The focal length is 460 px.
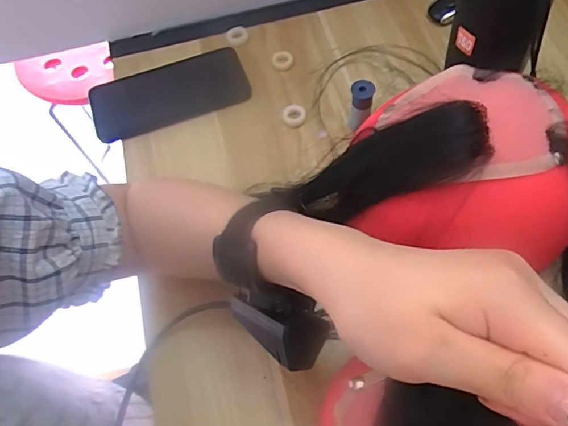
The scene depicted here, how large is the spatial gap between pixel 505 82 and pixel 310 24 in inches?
11.07

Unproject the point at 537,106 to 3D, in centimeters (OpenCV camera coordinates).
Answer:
(17.3, -7.3, 30.0)

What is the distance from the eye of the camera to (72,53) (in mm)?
988

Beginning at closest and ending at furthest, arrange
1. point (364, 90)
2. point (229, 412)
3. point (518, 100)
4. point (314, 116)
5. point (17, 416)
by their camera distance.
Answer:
point (17, 416) < point (518, 100) < point (229, 412) < point (364, 90) < point (314, 116)

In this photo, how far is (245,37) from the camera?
52.5 centimetres

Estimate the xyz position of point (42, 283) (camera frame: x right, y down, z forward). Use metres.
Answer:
(-0.133, 0.039, 0.262)

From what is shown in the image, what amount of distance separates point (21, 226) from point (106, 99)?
28.4cm

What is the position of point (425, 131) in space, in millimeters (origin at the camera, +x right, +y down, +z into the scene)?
(96, -55, 302)

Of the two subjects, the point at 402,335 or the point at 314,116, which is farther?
the point at 314,116

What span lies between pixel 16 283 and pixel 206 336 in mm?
155

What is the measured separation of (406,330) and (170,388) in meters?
0.254

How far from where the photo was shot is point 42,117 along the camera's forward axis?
1071 mm

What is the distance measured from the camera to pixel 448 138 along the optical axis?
0.962 ft

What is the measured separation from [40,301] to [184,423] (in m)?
0.148

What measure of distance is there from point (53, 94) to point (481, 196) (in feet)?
3.065

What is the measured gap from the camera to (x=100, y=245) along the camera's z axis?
307mm

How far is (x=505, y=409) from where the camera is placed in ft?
0.514

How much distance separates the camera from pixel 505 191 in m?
0.288

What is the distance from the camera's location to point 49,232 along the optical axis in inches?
10.34

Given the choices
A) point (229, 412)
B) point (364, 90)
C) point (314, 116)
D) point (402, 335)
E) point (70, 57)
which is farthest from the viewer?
point (70, 57)

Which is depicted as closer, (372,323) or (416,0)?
(372,323)

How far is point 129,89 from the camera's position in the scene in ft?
1.650

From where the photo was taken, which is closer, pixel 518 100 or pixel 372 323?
pixel 372 323
